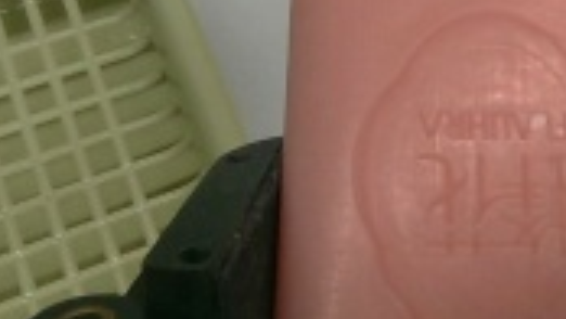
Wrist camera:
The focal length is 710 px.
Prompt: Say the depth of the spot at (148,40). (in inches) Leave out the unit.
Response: 7

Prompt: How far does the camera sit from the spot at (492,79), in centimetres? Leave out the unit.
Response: 7

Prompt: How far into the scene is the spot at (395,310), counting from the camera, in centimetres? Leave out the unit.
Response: 7

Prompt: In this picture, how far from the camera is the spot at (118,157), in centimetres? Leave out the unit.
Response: 16

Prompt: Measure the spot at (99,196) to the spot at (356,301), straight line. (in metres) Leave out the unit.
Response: 0.10

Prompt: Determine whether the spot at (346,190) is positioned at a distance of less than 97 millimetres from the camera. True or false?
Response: true

